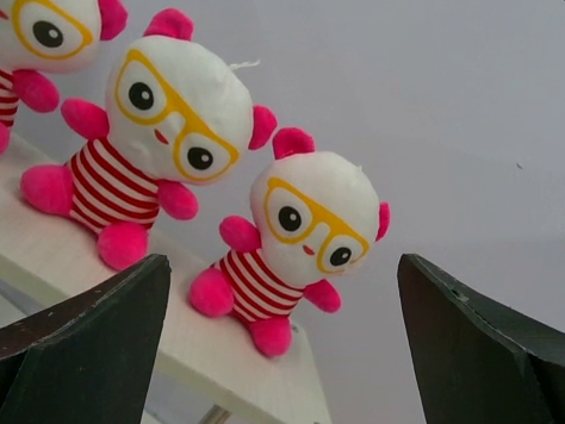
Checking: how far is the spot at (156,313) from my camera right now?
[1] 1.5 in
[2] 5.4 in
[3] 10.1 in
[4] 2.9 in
[2] 5.4 in
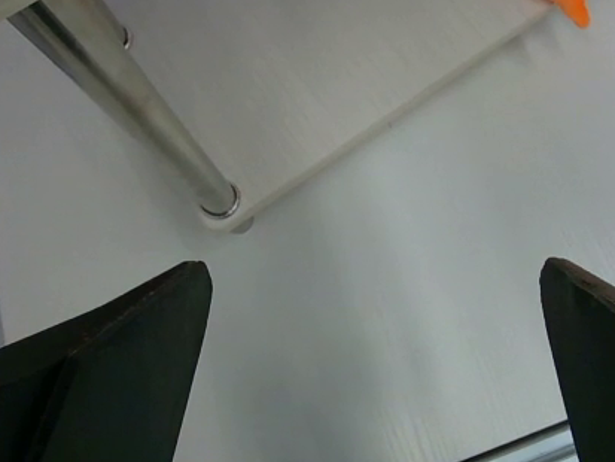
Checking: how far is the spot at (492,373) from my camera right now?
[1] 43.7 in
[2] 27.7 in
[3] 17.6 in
[3] 17.6 in
